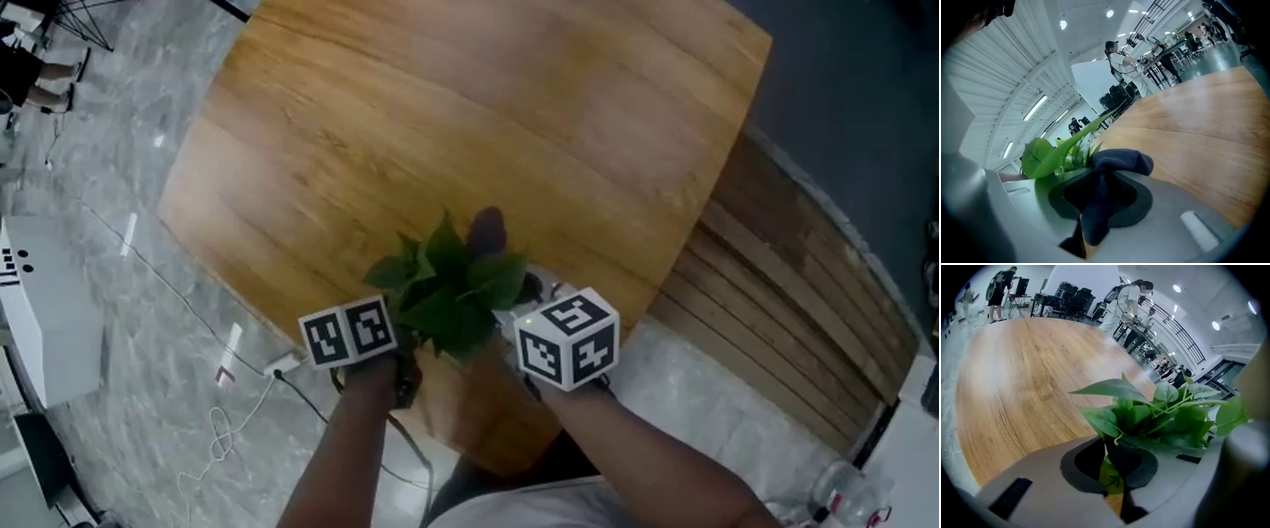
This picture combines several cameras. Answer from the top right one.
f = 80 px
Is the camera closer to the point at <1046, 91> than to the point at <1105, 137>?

No

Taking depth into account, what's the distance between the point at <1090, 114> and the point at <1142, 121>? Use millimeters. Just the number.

4804

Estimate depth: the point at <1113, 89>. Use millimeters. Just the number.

3158

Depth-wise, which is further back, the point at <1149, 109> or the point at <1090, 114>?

point at <1090, 114>

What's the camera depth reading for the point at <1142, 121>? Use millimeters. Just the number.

416

